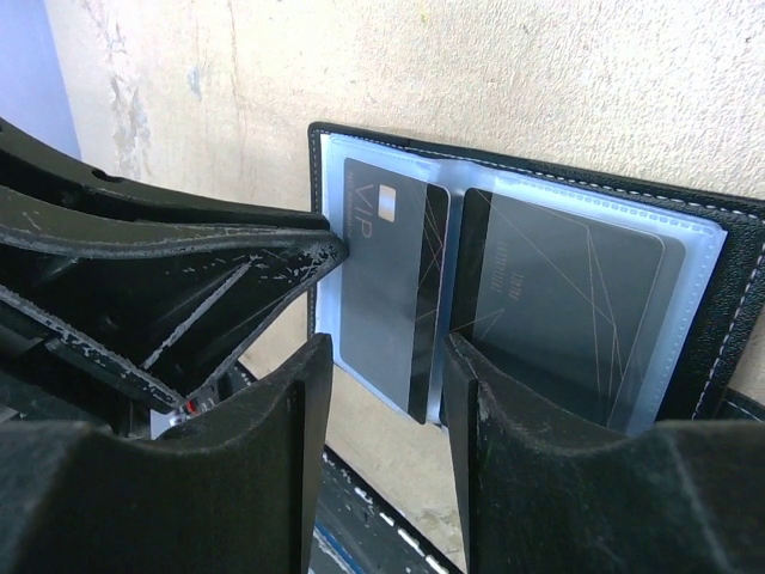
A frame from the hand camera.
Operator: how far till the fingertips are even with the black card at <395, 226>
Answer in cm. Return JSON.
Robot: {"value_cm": 3.3}
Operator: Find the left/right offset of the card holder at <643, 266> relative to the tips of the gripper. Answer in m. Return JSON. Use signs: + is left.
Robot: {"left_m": -0.057}
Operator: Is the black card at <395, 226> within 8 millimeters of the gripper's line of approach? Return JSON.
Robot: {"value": false}
